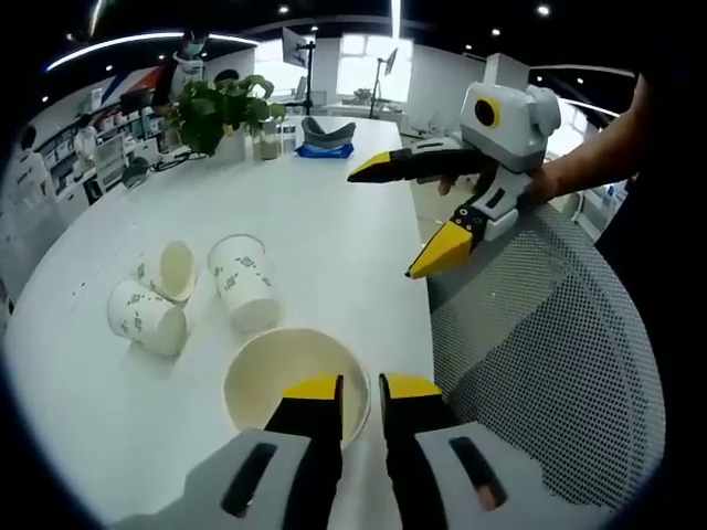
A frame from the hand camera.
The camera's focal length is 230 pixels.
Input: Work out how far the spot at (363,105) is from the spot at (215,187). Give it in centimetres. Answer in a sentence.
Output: Between the spot at (363,105) and the spot at (215,187), the distance is 362.7 cm.
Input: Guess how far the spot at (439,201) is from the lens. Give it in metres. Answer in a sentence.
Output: The distance from the camera to the spot at (439,201) is 2.335 m.
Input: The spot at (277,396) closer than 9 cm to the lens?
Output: no
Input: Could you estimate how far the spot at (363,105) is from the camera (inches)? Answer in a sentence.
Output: The camera sees the spot at (363,105) at a depth of 124.7 in.
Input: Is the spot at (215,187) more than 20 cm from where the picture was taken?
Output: yes
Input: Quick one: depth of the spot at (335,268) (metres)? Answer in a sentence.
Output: From the viewpoint of this photo, the spot at (335,268) is 0.305 m away.
